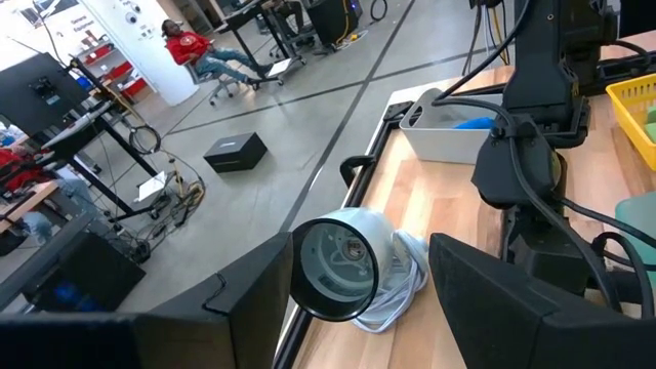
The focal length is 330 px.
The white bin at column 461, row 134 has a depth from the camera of 54 cm.
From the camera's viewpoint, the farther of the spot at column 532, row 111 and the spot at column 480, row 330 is the spot at column 532, row 111.
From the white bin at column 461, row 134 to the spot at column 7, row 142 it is 361 cm.
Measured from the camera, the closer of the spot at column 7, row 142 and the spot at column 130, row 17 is the spot at column 7, row 142.
